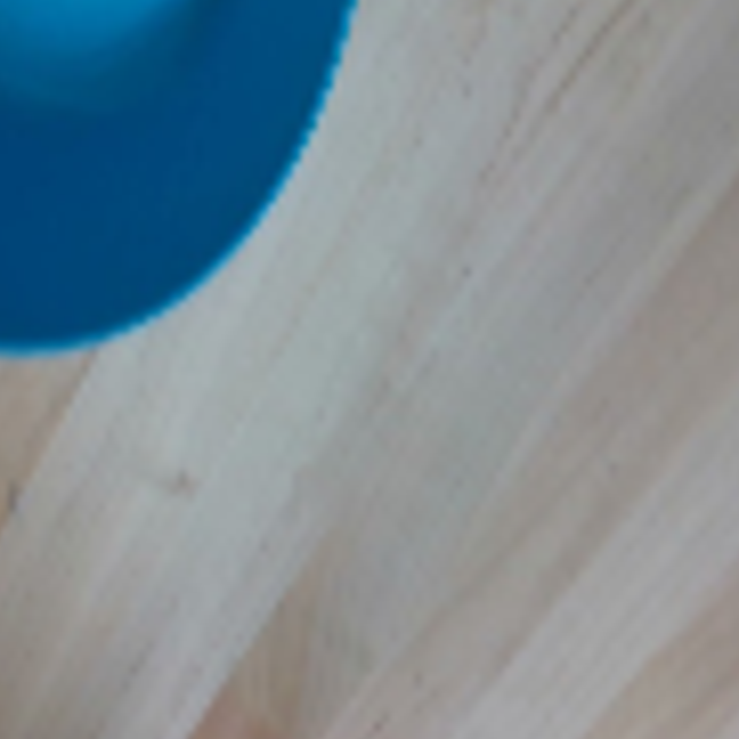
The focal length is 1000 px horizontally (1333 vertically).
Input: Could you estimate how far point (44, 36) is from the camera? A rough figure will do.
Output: 8 inches.
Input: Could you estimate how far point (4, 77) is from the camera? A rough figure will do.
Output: 8 inches.
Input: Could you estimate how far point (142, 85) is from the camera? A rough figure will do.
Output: 8 inches.
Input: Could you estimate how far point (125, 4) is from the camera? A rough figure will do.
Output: 8 inches.
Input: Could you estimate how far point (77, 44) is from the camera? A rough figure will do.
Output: 8 inches.
